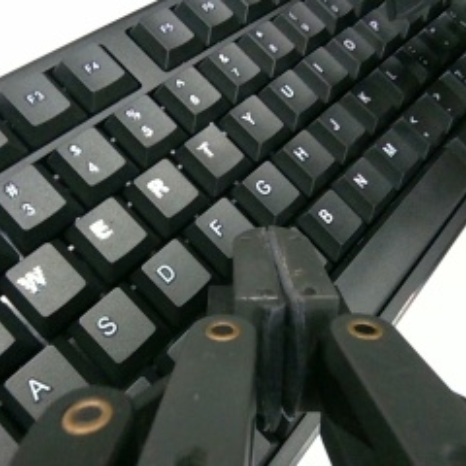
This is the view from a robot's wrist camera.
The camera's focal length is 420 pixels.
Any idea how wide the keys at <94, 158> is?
1.6 cm
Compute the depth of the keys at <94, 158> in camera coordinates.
10.8 cm
